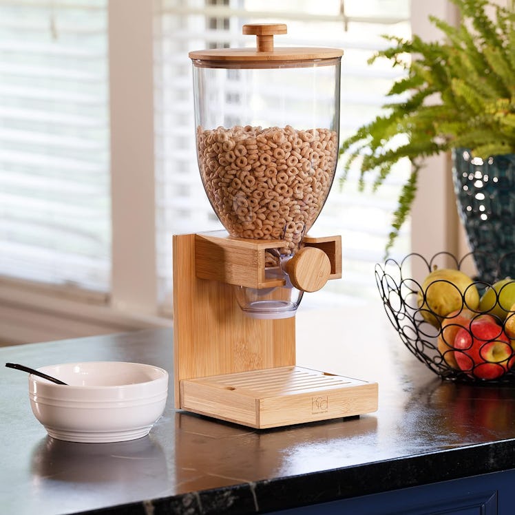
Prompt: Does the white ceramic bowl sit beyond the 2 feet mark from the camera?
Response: yes

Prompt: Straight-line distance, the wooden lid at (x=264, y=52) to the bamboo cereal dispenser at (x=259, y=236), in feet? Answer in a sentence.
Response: Between the wooden lid at (x=264, y=52) and the bamboo cereal dispenser at (x=259, y=236), the distance is 0.6 feet.

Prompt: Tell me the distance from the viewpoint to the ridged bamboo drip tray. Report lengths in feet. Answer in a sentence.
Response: The ridged bamboo drip tray sits 5.6 feet from the camera.

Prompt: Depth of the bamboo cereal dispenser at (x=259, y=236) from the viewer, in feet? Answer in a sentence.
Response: From where the picture was taken, the bamboo cereal dispenser at (x=259, y=236) is about 5.7 feet away.

